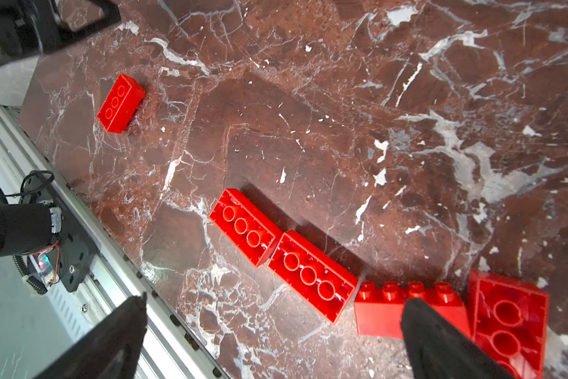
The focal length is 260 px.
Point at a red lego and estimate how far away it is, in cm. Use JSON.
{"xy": [126, 94], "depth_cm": 31.8}
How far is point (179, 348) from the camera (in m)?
0.28
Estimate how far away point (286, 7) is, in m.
0.26
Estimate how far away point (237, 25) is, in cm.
28.2
